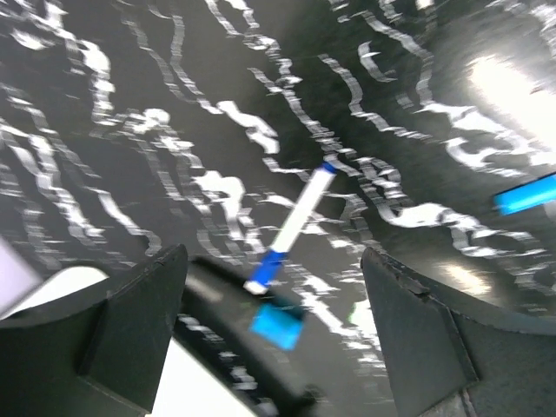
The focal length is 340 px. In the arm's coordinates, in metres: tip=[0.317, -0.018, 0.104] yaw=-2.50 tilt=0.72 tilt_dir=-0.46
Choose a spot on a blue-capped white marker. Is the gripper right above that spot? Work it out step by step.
Blue-capped white marker: pixel (323, 175)
Going straight down, the gripper lands at: (326, 210)
Offset right in the image ≈ -0.002 m
Offset up in the image ≈ 0.024 m
Image right, in the arm's axes = (cos(yaw), sin(yaw)) = (cos(-2.50), sin(-2.50)) = (-0.801, -0.598)
Image up, in the arm's axes = (-sin(yaw), cos(yaw)) = (0.598, -0.801)
Move = offset right · image right + offset up · image up = -0.002 · (-0.801, -0.598) + 0.024 · (0.598, -0.801) = (0.016, -0.018) m
Goal = tip + move = (0.317, -0.018) + (0.016, -0.018) = (0.333, -0.036) m
Length of the move = √(0.016² + (-0.018)²) = 0.024 m
Lined up (within 0.02 m)? 0.024 ≥ 0.02, so no
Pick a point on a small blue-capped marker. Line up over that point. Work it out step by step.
Small blue-capped marker: pixel (537, 193)
Going straight down, the gripper lands at: (326, 210)
Offset right in the image ≈ 0.118 m
Offset up in the image ≈ 0.022 m
Image right, in the arm's axes = (cos(yaw), sin(yaw)) = (cos(-2.50), sin(-2.50)) = (-0.801, -0.598)
Image up, in the arm's axes = (-sin(yaw), cos(yaw)) = (0.598, -0.801)
Move = offset right · image right + offset up · image up = 0.118 · (-0.801, -0.598) + 0.022 · (0.598, -0.801) = (-0.081, -0.088) m
Goal = tip + move = (0.317, -0.018) + (-0.081, -0.088) = (0.236, -0.106) m
Length of the move = √((-0.081)² + (-0.088)²) = 0.120 m
Lined up before the move (within 0.02 m)? 0.120 ≥ 0.02, so no
